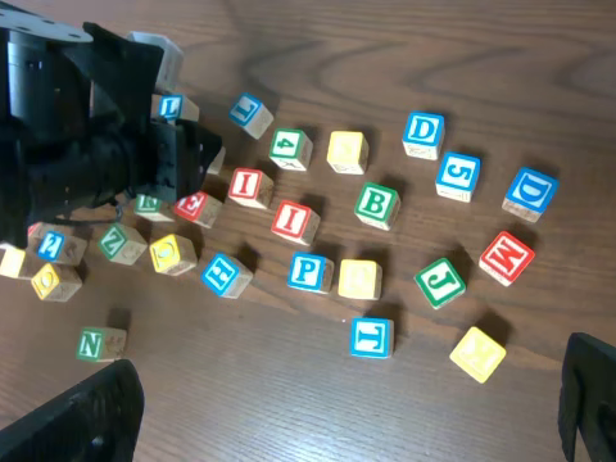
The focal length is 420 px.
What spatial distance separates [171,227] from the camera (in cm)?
45.8

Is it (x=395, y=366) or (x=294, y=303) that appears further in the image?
(x=294, y=303)

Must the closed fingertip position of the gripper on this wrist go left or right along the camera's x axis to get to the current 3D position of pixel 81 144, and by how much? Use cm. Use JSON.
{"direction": "left", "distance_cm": 16.2}

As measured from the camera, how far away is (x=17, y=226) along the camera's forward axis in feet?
0.854

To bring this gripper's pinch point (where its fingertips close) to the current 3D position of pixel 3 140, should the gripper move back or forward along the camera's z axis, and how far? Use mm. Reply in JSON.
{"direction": "forward", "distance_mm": 150}

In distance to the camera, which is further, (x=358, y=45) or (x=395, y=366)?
(x=358, y=45)

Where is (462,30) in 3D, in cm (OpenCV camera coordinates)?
(15.2, -19.7, 39.5)

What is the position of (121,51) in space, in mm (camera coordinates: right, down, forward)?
(-142, -137, 327)

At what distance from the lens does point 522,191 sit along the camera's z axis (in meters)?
0.313

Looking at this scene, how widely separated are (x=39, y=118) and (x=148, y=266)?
0.757 ft

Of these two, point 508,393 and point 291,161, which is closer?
point 508,393

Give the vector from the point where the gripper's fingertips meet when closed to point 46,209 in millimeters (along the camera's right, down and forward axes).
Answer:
(-172, -48, 180)

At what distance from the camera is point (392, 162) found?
38.9 cm

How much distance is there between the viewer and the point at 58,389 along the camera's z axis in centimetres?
46.1

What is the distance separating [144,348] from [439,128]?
1.173 feet

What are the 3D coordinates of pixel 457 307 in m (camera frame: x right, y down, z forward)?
(0.125, 0.064, 0.339)

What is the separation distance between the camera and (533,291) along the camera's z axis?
12.66 inches

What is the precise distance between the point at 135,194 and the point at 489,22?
1.184 feet

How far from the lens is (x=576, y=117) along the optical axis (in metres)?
0.340

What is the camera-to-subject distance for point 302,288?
1.177 feet

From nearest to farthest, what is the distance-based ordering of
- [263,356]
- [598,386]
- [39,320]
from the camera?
[598,386] < [263,356] < [39,320]

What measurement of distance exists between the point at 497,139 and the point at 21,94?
0.350 m

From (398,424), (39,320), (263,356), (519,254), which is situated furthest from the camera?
(39,320)

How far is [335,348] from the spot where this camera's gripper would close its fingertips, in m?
0.282

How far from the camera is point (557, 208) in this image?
32.9cm

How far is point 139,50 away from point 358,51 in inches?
8.45

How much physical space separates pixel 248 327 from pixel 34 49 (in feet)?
0.883
